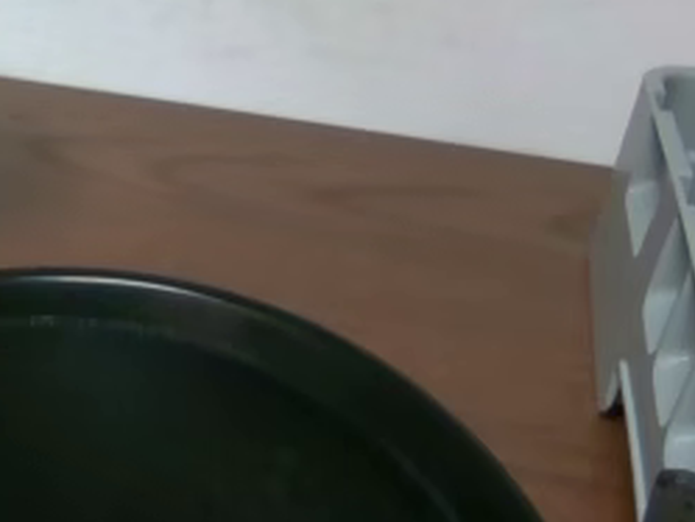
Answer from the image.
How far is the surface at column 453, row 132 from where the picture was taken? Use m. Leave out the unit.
0.629
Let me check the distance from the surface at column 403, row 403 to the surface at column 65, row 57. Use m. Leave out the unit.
0.430
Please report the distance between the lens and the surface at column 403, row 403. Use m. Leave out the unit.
0.365
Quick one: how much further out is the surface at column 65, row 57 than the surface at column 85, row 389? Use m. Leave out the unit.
0.288
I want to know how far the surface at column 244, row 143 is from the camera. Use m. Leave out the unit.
0.602
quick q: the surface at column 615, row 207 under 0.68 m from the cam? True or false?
true
